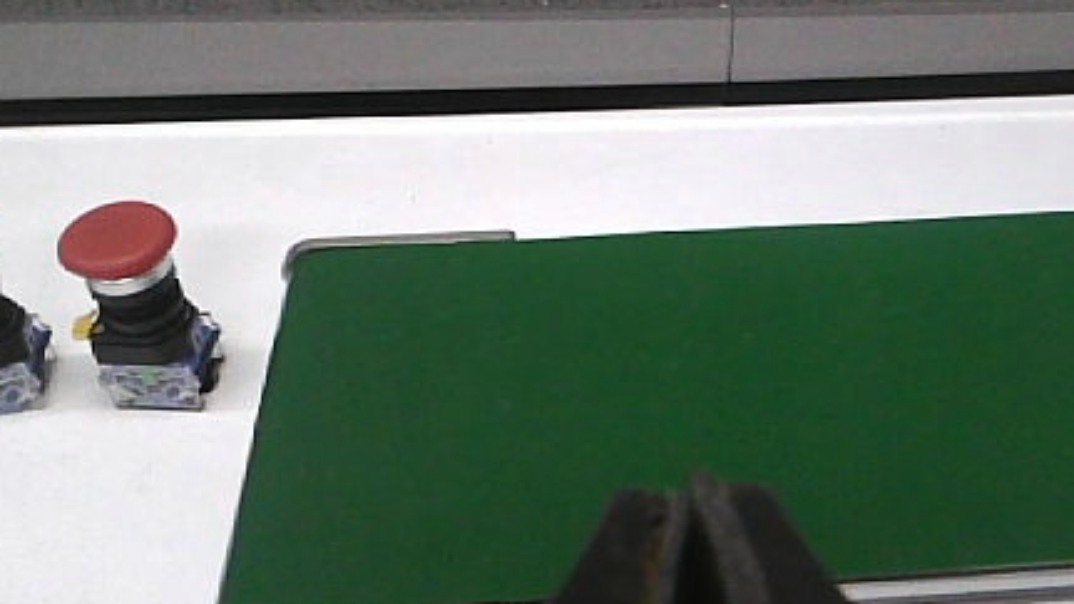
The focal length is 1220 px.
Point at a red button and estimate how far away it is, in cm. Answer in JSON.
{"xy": [118, 242], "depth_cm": 42.1}
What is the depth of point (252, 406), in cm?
46.7
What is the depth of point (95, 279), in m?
0.414
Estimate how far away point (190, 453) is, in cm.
44.8
